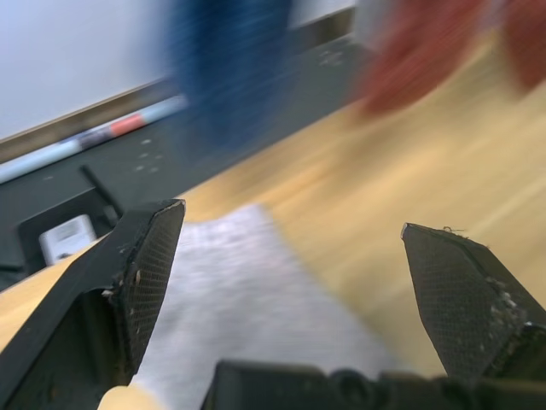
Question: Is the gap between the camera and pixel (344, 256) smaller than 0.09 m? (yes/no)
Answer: no

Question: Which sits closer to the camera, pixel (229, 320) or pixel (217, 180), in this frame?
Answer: pixel (229, 320)

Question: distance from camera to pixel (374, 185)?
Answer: 0.228 m

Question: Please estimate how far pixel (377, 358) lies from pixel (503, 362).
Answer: 0.116 m

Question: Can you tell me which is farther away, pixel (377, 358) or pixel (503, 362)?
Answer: pixel (377, 358)

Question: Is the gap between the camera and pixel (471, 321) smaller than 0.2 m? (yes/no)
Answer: yes

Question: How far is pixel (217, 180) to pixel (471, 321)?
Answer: 0.196 m

